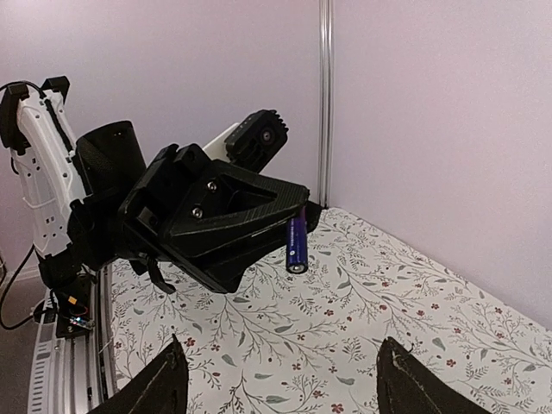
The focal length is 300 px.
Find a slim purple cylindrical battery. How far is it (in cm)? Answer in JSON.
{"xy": [296, 254], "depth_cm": 13.3}
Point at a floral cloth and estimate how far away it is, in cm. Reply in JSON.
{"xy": [288, 344], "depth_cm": 43.7}
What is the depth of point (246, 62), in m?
0.73
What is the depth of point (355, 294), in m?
0.55
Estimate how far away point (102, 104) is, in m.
0.59
